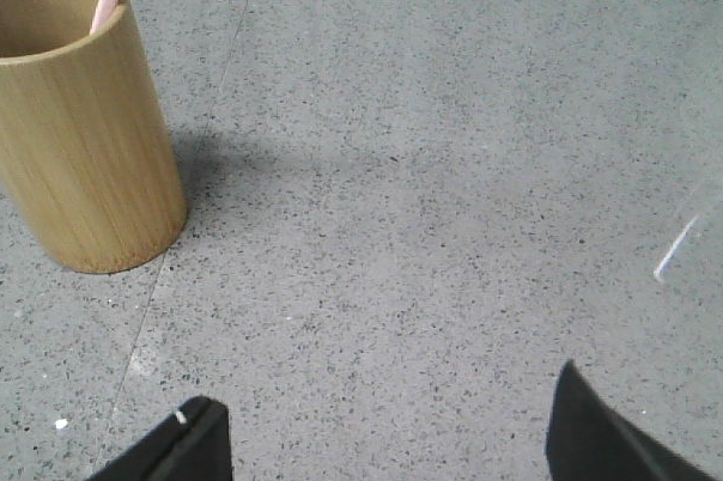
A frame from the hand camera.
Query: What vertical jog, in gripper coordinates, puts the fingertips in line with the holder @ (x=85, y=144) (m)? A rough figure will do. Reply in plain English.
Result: You'd move 0.03 m up.
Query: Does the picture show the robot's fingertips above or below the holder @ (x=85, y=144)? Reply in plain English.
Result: The robot's fingertips appear below the holder @ (x=85, y=144) in the picture.
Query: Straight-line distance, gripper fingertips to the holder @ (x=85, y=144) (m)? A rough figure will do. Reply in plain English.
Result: I'd put it at 0.20 m.
